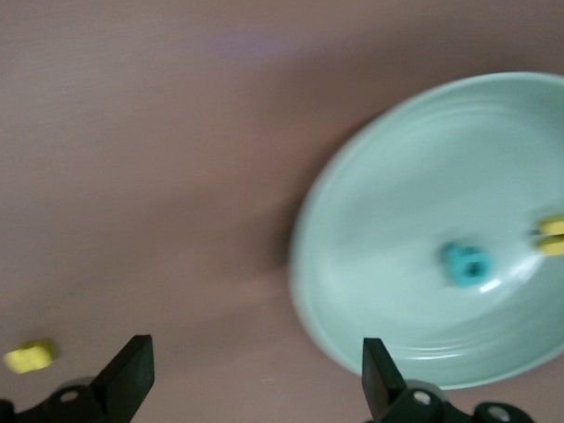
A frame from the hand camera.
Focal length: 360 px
Question: which is nearer, the point at <532, 42> or the point at <36, 387>
Answer: the point at <532, 42>

Question: which is nearer, the point at <396, 229> or the point at <154, 17>
Answer: the point at <154, 17>

Question: Estimate the real-world distance between the point at <36, 387> and the point at <532, 42>. Give it in cm. No need to be exact.
Answer: 39 centimeters

Question: Depth of the point at <344, 148> from the viewer? Give it in cm. No need to be exact.
Answer: 20 centimeters

Question: How far is the point at <282, 133> from where the picture was taken? Give it in cm. No need to be exact.
Answer: 20 centimeters

